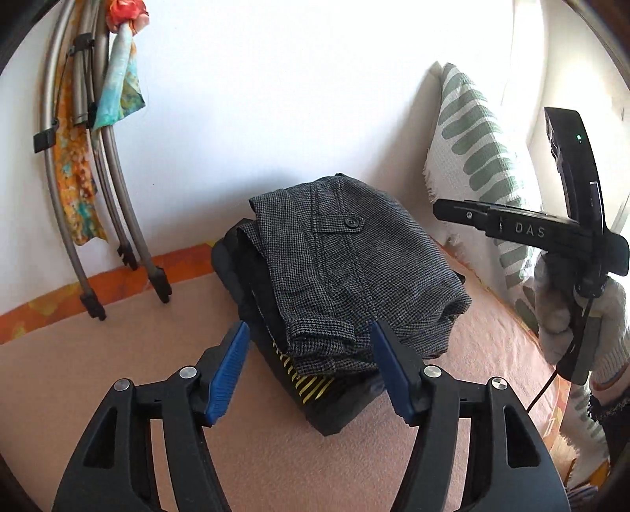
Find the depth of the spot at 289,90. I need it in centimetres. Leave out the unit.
29.4
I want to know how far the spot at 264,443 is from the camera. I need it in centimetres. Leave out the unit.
17.7
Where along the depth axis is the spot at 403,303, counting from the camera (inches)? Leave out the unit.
7.9
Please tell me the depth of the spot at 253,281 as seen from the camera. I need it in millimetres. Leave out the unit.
239
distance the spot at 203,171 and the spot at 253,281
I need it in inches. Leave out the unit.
7.8
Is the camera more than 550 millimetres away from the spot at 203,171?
No.
